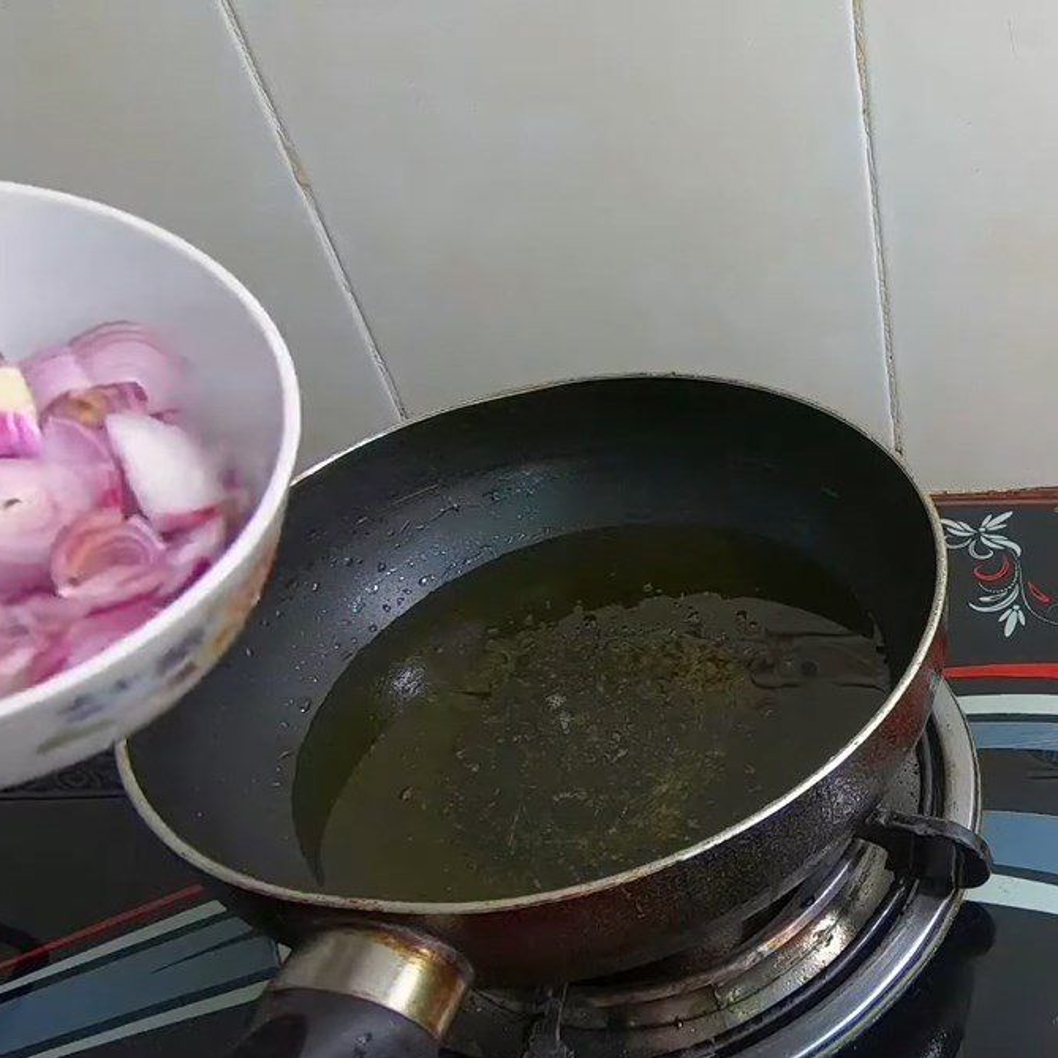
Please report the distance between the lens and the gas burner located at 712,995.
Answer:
59.5 cm
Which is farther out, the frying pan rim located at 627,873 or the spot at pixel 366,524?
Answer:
the spot at pixel 366,524
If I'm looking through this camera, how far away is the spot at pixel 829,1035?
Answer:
57.6 cm
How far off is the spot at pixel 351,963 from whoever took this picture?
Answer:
52.2 cm
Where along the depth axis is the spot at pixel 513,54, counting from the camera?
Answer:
69.6 cm
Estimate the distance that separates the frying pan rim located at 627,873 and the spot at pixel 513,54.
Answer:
31.3 cm
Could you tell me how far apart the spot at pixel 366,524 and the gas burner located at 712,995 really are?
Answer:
20.7 cm
